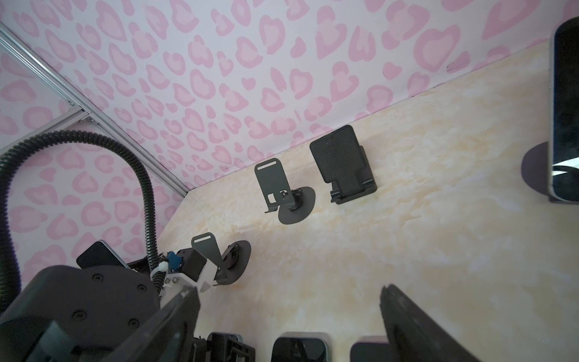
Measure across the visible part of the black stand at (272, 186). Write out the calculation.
Real size ≈ 12.0 cm
Edge pixels: (254, 171), (307, 216)
Apparent size = √((307 − 254)² + (216 − 171)²) = 70 px
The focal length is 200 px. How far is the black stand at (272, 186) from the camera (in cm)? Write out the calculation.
Depth = focal length × real size / apparent size = 200 × 12.0 / 70 = 34.3 cm
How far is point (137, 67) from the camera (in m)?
0.544
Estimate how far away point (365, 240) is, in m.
0.273
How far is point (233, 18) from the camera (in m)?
0.424
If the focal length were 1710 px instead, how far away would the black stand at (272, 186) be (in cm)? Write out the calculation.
Depth = focal length × real size / apparent size = 1710 × 12.0 / 70 = 293.1 cm
